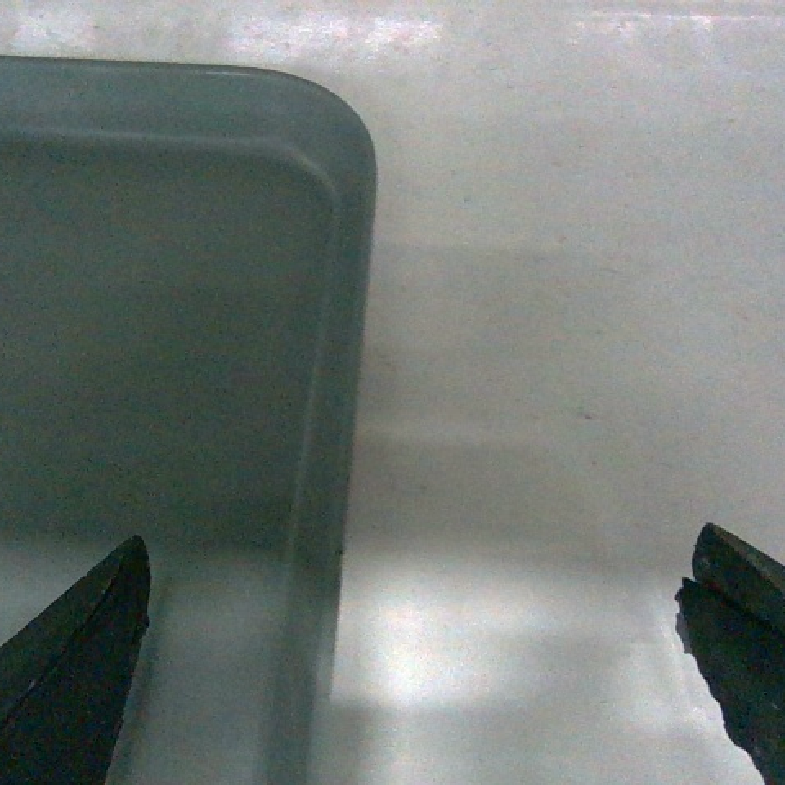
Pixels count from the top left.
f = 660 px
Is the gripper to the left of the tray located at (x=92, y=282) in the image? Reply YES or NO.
NO
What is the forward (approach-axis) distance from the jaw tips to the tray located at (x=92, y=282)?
6.1 centimeters
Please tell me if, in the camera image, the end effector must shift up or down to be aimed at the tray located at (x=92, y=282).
Up
